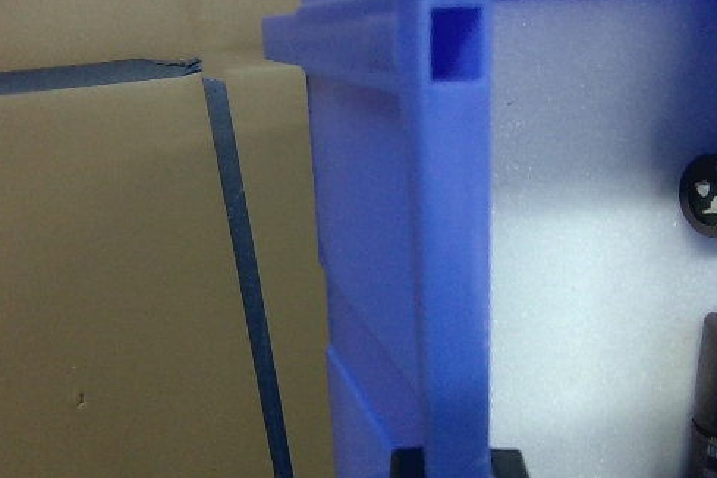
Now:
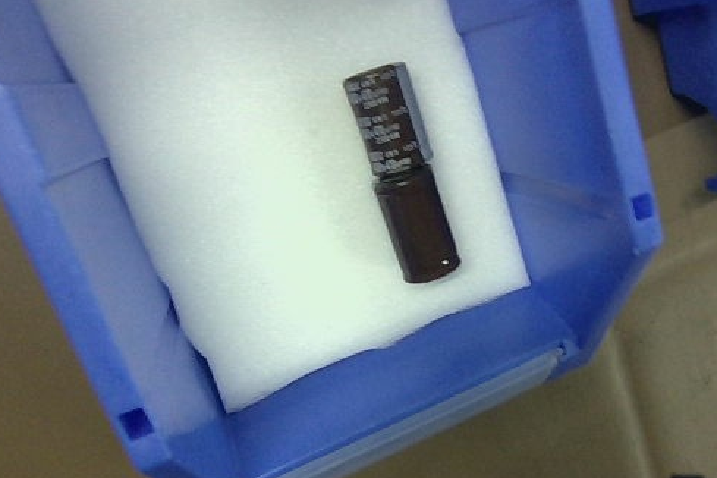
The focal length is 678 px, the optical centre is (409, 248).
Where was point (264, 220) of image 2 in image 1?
out of view
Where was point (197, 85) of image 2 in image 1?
out of view
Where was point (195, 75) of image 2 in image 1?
out of view
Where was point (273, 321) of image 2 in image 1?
out of view
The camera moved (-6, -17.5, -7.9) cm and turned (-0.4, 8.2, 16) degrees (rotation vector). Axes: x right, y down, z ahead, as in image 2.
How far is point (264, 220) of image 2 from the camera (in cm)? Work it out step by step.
Same point in image 1: out of view, so can't triangulate
Depth by eye ≈ 32.2 cm
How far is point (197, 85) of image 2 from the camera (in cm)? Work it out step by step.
Same point in image 1: out of view, so can't triangulate
Depth by eye ≈ 30.1 cm
